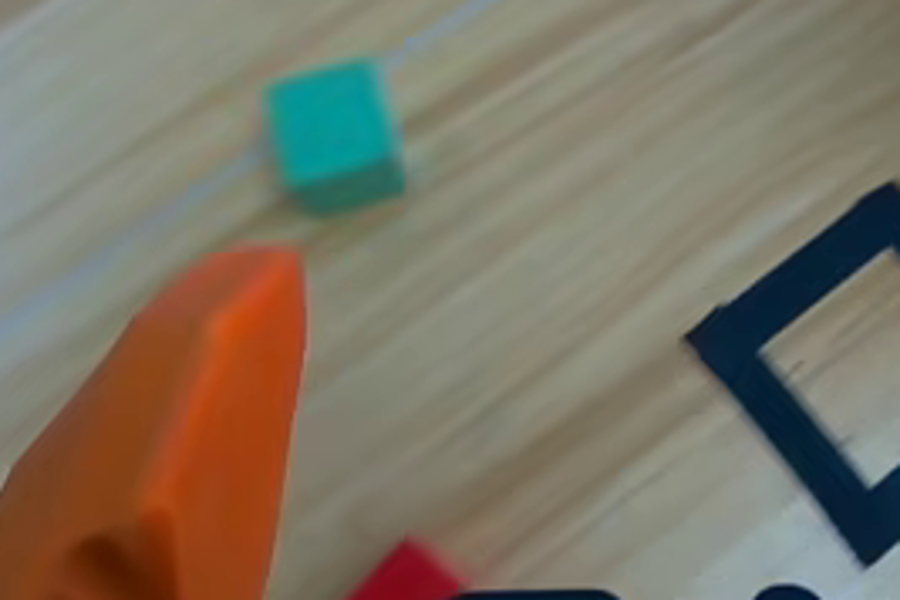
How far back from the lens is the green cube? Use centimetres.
46.3 cm
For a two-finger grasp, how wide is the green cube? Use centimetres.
4.1 cm
